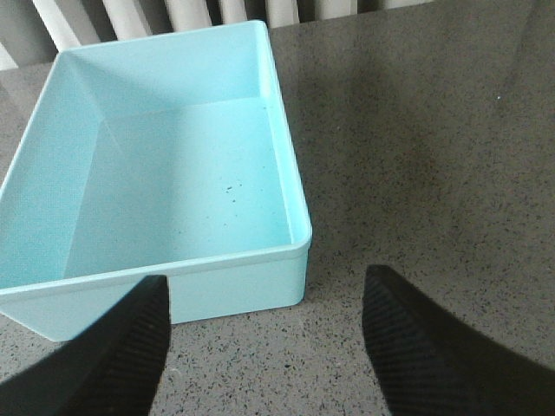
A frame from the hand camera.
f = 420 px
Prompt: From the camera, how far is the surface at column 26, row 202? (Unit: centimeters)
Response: approximately 36.5 centimeters

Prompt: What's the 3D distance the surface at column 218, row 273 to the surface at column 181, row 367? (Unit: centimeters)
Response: approximately 10.0 centimeters

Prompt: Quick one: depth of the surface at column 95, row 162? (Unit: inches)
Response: approximately 19.5 inches

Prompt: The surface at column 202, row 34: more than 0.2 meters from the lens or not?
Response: yep

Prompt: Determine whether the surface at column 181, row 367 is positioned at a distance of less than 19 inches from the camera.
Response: yep

